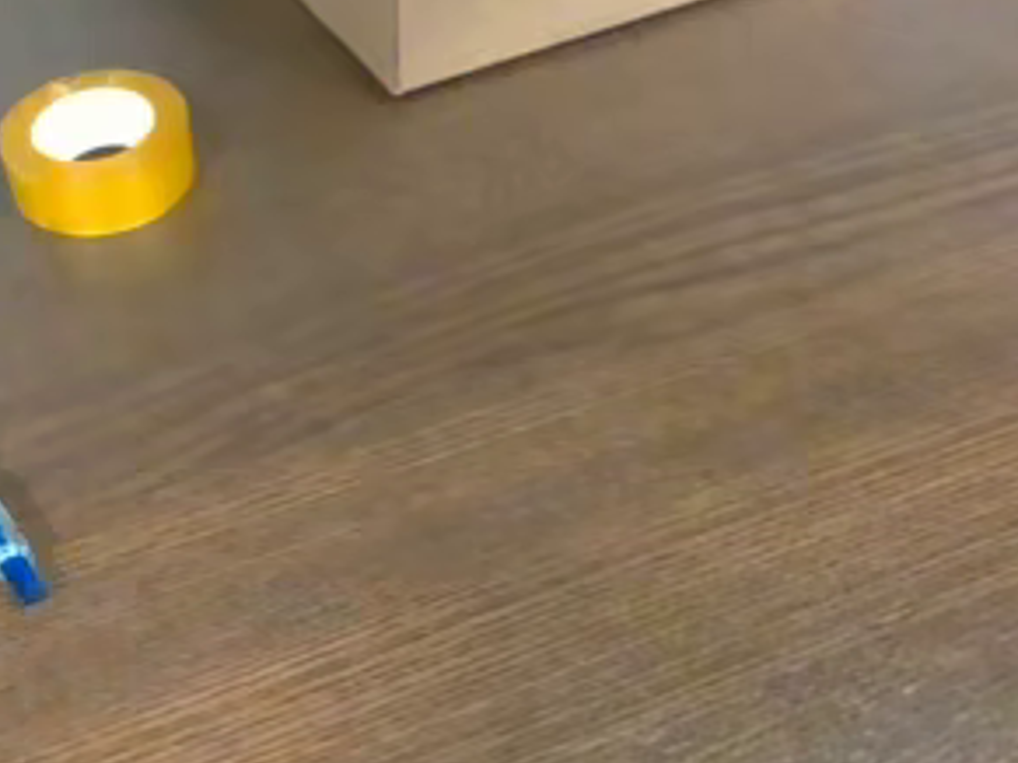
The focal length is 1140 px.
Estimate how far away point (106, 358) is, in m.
0.29
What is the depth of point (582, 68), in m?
0.37
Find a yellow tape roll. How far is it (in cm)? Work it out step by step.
Pixel: (99, 155)
Endpoints: (7, 172), (189, 135)
Size in pixels = sqrt((189 - 7)**2 + (172 - 135)**2) = 186 px
Real size ~ 5.2 cm
Distance from the camera = focal length * real size / size in pixels = 1140 * 5.2 / 186 = 31.9 cm
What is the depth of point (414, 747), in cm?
22.7
